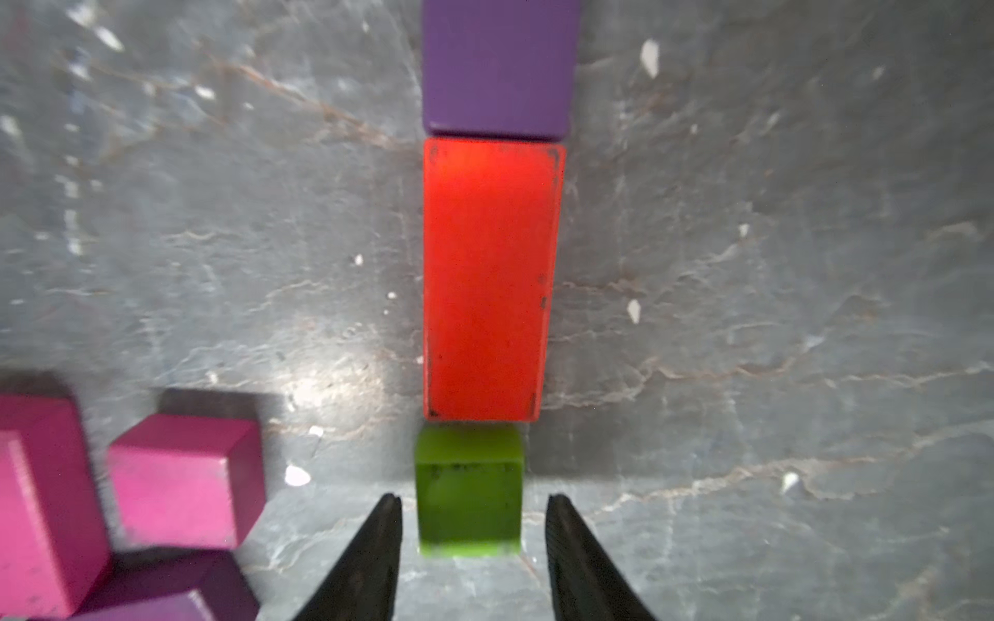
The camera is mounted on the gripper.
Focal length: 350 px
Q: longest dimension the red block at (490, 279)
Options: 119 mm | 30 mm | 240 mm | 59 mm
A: 59 mm
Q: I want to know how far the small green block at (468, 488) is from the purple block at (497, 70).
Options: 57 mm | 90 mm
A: 90 mm
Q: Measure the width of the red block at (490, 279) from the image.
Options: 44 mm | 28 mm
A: 28 mm
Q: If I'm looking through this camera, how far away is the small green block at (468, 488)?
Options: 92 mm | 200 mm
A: 92 mm
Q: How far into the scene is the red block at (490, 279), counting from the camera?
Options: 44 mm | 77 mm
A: 77 mm
